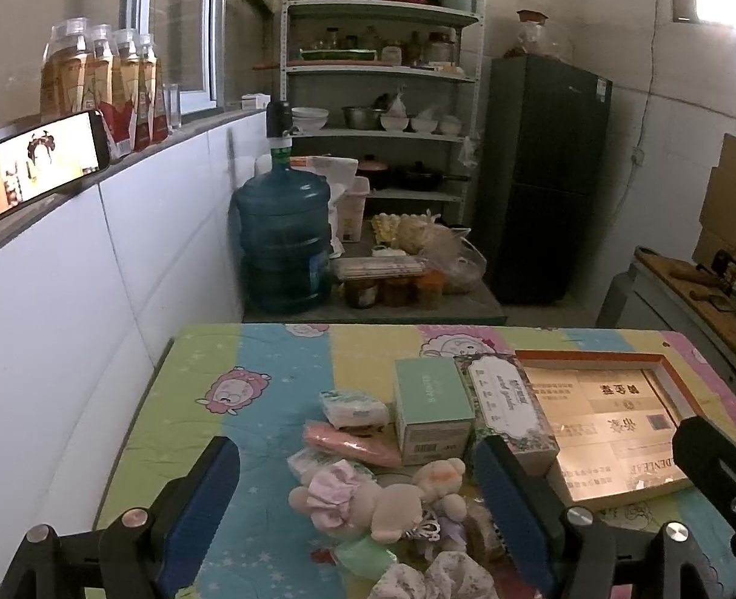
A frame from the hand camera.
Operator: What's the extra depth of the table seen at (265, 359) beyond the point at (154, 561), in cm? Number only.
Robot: 41.4
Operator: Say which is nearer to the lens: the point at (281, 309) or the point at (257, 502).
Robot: point at (257, 502)
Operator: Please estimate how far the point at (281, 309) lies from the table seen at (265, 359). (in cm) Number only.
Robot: 61.2
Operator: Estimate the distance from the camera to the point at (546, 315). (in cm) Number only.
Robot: 208.9
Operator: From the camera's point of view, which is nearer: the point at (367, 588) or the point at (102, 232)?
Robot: point at (367, 588)
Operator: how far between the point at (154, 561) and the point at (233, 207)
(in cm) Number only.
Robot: 99.2
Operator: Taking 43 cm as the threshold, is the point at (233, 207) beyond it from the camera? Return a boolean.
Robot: true
